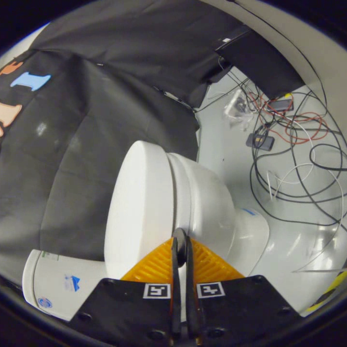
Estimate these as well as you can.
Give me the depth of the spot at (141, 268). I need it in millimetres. About 90 millimetres from the camera.
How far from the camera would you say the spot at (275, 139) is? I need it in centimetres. 48.7 centimetres, roughly.
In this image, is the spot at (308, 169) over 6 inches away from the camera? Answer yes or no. yes
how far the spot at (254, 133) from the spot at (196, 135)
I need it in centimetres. Around 55.1 centimetres, point to point.
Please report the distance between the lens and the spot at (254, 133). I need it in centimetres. 58.6 centimetres, roughly.
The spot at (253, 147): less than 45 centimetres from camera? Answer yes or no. no
